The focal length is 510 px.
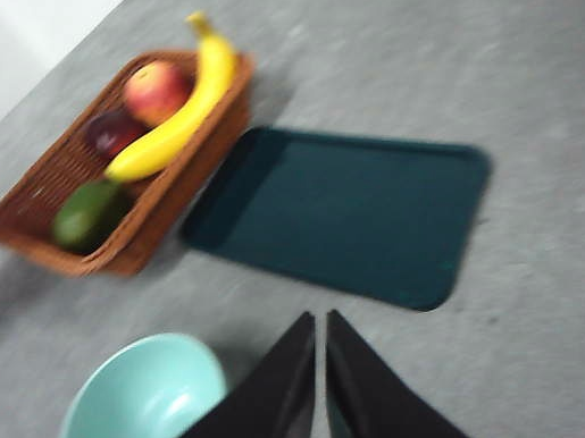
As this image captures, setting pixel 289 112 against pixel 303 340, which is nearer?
pixel 303 340

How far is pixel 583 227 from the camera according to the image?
1.195 ft

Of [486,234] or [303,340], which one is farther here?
[486,234]

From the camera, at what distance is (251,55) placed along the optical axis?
26.25 inches

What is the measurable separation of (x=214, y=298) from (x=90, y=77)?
502 mm

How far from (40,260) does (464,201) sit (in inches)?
14.71

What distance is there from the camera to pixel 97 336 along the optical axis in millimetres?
477

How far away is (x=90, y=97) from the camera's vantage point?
0.76m

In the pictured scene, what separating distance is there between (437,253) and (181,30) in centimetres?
57.2

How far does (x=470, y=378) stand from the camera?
0.33m

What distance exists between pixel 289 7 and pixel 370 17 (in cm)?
14.0

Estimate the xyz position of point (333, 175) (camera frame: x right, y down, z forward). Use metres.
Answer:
(0.039, -0.042, 0.482)

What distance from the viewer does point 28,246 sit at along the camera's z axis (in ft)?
1.59

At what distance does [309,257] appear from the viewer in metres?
0.43

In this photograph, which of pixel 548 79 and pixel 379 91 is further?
pixel 379 91

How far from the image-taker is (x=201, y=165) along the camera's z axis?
53.1 centimetres

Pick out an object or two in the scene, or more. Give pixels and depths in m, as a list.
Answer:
- avocado (86, 213): 0.491 m
- dark tray (343, 213): 0.450 m

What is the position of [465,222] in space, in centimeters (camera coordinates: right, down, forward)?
(13.6, 0.3, 39.9)
